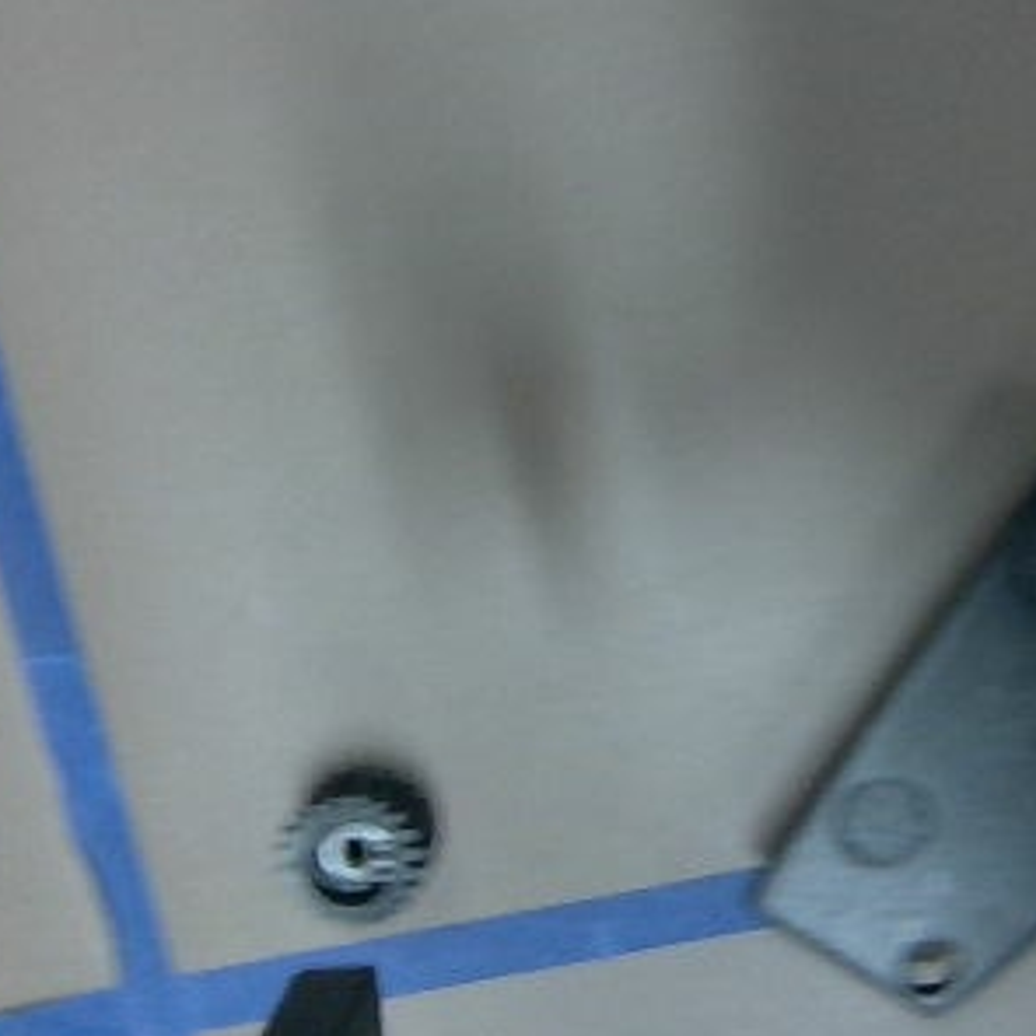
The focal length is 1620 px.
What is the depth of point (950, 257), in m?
0.232
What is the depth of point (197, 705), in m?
0.247
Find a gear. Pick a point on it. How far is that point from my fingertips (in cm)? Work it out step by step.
Where the fingertips would meet: pixel (867, 994), depth ≈ 16.0 cm
Gear: pixel (362, 841), depth ≈ 24.9 cm
Ahead = object depth - fingertip depth = 24.9 - 16.0 = 8.9 cm
Right of the fingertips ≈ -7.1 cm
Down from the fingertips ≈ 0.9 cm
Straight-line distance = √(ahead² + right² + down²) = √(8.9² + (-7.1)² + 0.9²) = 11.4 cm
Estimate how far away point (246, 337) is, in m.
0.237
